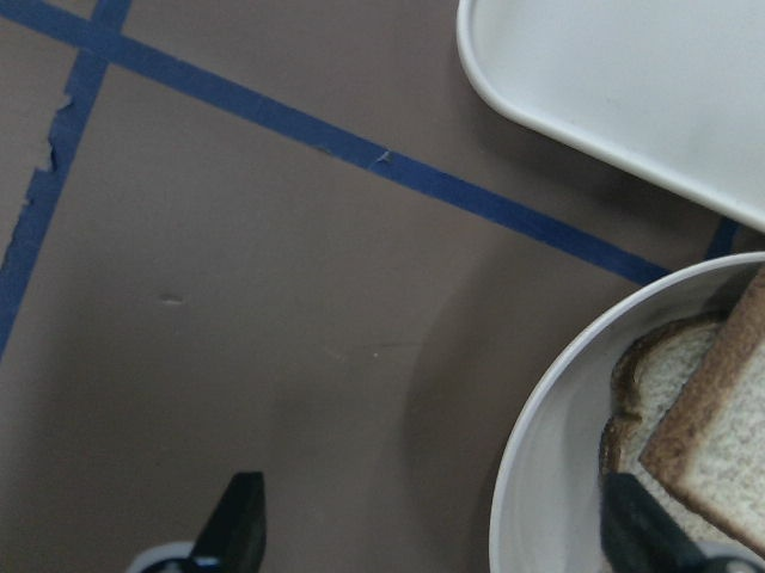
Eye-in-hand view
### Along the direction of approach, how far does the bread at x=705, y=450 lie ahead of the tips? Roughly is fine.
2 cm.

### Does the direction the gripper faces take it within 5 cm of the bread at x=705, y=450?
No

